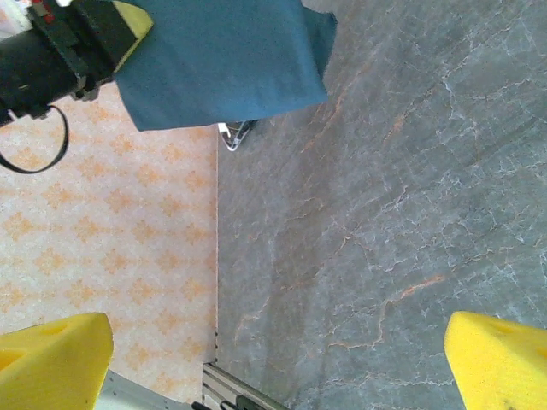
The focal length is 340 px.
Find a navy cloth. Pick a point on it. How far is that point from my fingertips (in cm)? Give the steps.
Where the fingertips would meet: pixel (278, 327), depth ≈ 9.3 cm
Navy cloth: pixel (217, 60), depth ≈ 33.2 cm
Forward = object depth - fingertip depth = 33.2 - 9.3 = 23.9 cm
Right of the fingertips ≈ -6.0 cm
Down from the fingertips ≈ -17.7 cm
Straight-line distance = √(forward² + right² + down²) = √(23.9² + (-6.0)² + (-17.7)²) = 30.3 cm
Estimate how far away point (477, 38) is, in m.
0.297
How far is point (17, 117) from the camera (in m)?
0.276
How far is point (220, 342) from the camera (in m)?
0.739
